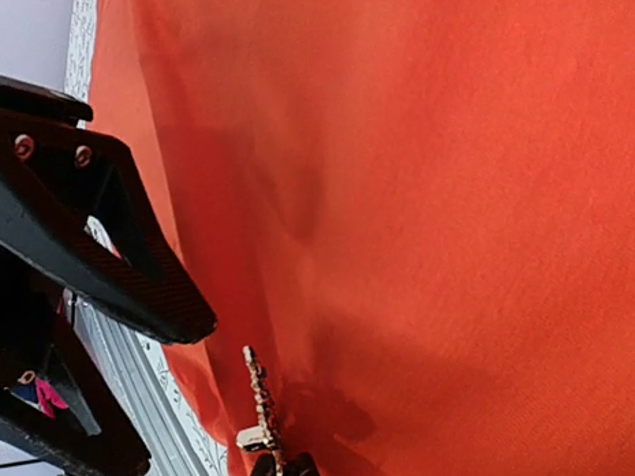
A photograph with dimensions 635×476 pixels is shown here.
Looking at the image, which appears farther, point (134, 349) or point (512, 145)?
point (134, 349)

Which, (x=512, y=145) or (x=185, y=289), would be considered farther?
(x=185, y=289)

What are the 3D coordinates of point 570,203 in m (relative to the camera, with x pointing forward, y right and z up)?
(0.073, 0.044, 0.006)

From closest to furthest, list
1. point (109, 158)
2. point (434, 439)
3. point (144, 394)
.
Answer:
point (434, 439) < point (109, 158) < point (144, 394)

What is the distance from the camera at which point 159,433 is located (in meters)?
0.30

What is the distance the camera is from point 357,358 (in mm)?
119

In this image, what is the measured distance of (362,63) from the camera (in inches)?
4.34

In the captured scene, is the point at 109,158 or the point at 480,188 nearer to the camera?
the point at 480,188

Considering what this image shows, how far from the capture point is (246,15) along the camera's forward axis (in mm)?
155

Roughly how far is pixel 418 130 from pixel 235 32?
98 millimetres

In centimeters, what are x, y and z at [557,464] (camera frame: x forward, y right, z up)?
(7.4, 4.7, -4.3)

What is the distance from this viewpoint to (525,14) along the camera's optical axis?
2.94 inches

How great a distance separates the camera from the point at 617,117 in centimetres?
6.4

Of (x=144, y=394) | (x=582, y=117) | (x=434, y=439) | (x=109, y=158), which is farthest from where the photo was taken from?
(x=144, y=394)

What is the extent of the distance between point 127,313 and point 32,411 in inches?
2.04

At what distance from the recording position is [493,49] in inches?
3.22

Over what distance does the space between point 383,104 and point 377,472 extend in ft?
0.31

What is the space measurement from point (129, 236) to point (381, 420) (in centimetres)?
8.1

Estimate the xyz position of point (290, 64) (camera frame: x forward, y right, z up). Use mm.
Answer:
(135, -8, 53)

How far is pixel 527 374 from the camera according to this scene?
0.08m

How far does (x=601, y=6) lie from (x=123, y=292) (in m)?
0.10

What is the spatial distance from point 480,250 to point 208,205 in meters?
0.12

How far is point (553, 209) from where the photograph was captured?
7.6cm
